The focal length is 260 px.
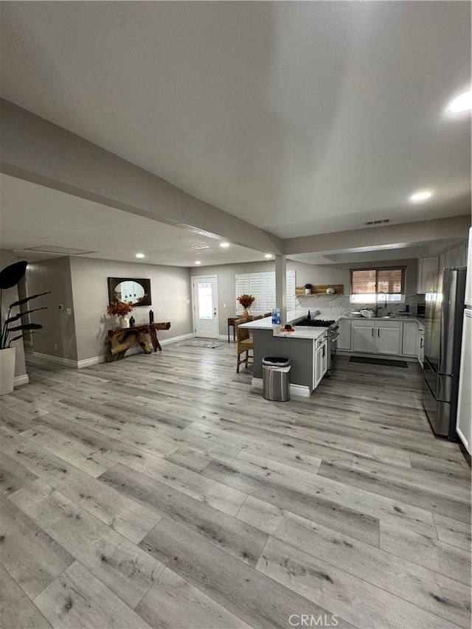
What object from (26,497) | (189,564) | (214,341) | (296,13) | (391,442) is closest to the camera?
(296,13)

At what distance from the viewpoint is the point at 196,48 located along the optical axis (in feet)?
3.18

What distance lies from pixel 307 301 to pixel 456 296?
431cm

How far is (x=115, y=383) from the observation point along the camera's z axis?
4.63 m

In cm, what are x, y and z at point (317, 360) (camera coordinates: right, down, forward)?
(125, 70, 400)

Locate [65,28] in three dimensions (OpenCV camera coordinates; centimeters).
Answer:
(-58, -97, 88)

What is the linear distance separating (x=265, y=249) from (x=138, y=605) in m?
3.64

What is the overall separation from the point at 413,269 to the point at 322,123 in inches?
217

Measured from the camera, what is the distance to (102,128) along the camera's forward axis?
56.7 inches

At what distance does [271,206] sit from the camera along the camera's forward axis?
277 centimetres

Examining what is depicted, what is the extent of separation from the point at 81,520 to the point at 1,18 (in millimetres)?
2636

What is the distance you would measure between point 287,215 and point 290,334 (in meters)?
1.76

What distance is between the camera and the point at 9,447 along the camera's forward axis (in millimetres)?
2727

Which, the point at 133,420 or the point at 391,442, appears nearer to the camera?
the point at 391,442

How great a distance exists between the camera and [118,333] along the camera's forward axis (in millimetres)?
6152

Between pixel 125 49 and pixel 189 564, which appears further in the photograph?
pixel 189 564

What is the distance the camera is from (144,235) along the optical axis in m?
3.75

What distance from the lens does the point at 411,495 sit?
202 cm

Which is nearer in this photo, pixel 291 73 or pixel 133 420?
pixel 291 73

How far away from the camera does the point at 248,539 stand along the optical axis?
168cm

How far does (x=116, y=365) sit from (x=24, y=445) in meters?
3.13

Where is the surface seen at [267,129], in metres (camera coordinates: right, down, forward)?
(0.18, -1.05, 1.48)

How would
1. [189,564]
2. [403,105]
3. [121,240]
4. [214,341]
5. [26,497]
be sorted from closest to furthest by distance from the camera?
[403,105]
[189,564]
[26,497]
[121,240]
[214,341]
